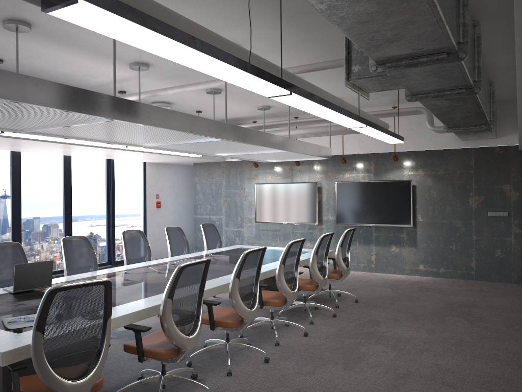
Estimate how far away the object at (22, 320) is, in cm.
329.0
